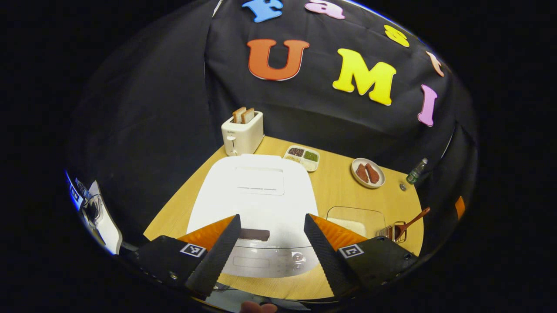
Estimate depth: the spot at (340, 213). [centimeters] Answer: 38 centimeters or so.
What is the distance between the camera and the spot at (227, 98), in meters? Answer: 0.68 meters from the camera.
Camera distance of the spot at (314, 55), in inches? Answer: I'd estimate 18 inches.
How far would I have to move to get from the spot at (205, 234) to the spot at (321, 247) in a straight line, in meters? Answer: Roughly 0.10 meters.
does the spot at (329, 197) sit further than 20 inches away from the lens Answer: no
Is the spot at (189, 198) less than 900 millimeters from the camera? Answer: yes
